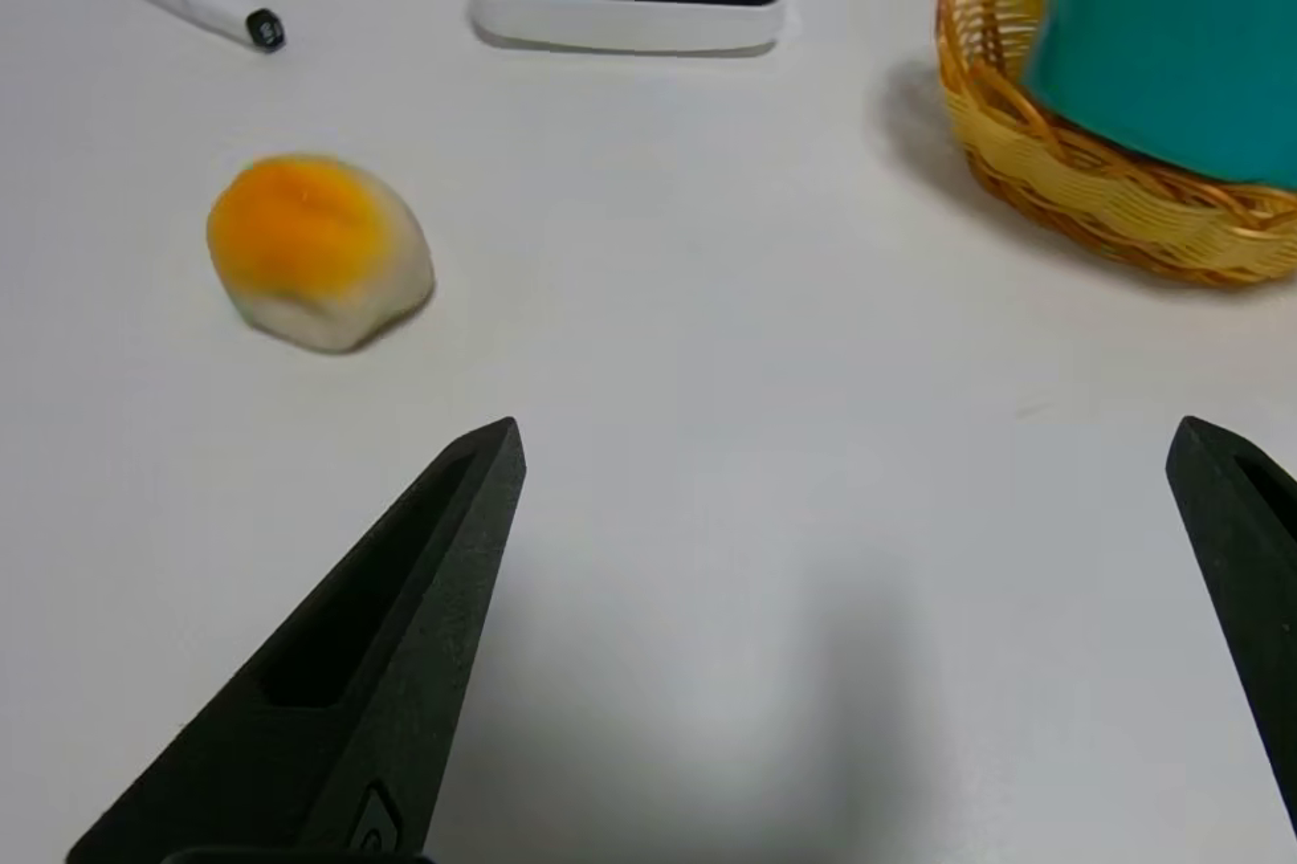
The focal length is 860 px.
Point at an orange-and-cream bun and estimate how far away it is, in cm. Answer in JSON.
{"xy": [317, 243], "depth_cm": 24.3}
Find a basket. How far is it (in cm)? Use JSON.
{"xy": [1212, 233], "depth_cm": 29.1}
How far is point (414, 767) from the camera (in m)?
0.084
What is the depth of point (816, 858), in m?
0.203
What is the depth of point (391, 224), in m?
0.255
